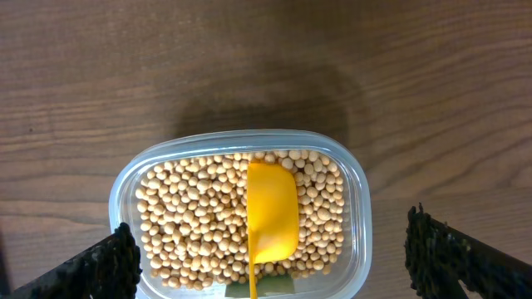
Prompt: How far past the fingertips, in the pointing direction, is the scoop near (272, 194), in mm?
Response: 67

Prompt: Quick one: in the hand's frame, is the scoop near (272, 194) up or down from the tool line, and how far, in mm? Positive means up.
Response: -24

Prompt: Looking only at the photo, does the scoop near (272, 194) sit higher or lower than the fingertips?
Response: higher

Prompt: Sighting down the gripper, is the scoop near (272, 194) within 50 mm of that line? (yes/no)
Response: yes

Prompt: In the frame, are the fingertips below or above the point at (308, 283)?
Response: above

